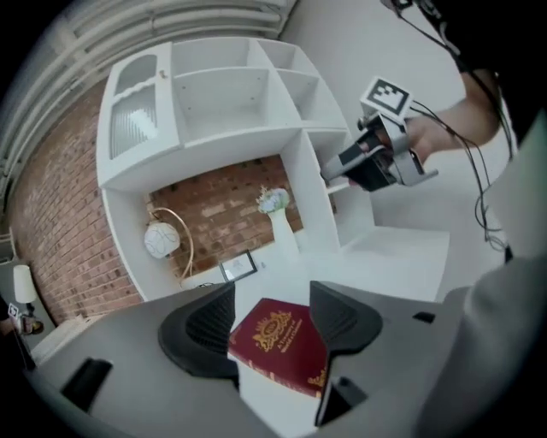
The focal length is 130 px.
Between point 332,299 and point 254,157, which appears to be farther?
point 254,157

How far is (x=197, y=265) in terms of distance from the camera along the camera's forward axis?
59.3cm

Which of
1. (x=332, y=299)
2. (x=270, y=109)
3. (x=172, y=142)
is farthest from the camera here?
(x=270, y=109)

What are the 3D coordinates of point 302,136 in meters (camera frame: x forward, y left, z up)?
(0.434, -0.113, 0.310)

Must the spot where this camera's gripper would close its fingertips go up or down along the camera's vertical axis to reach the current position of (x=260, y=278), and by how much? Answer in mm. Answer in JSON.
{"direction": "down", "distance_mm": 206}

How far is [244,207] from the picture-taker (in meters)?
0.664

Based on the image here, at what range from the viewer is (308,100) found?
592 mm

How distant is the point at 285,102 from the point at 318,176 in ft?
1.061

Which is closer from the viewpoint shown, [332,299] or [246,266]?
[332,299]

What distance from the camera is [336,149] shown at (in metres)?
0.606

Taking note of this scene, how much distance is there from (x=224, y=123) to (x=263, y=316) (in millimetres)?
798

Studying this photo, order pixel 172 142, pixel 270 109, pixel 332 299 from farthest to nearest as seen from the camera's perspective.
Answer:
pixel 270 109, pixel 172 142, pixel 332 299

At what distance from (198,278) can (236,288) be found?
192mm

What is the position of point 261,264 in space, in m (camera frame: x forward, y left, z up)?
(0.597, 0.058, -0.223)

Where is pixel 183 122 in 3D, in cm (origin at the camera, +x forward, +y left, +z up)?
(37.5, 35.1, 37.5)

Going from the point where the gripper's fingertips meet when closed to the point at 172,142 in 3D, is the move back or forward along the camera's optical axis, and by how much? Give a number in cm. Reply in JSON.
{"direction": "forward", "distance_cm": 15.5}

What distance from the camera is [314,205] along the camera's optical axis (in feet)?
1.795

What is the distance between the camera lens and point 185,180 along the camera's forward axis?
1.833 ft

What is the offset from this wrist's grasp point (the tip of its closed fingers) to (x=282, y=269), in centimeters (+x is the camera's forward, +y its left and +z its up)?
(43.7, -3.3, -17.1)

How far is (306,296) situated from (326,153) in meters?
0.731

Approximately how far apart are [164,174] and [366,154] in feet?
1.910

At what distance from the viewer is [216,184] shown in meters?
0.612

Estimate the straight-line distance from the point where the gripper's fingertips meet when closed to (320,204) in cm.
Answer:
45.2

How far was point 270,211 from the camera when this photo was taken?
0.512 metres

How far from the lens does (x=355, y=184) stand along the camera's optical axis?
0.210m

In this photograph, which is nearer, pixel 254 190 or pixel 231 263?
pixel 231 263

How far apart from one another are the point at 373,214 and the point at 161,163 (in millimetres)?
900
